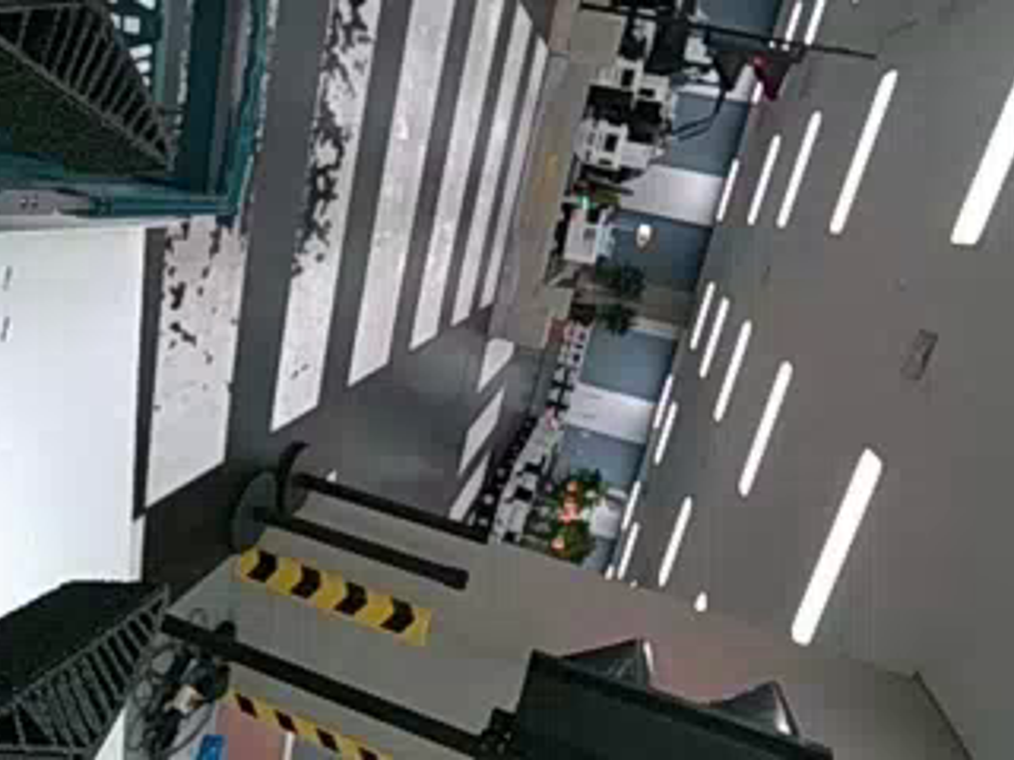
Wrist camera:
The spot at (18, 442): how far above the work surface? It's 0.0 centimeters up.
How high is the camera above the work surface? The camera is at 40.6 centimeters.
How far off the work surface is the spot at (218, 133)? Its height is 14.8 centimeters.
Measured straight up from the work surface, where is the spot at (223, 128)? It's 14.9 centimeters up.
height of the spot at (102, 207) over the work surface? Its height is 15.8 centimeters.
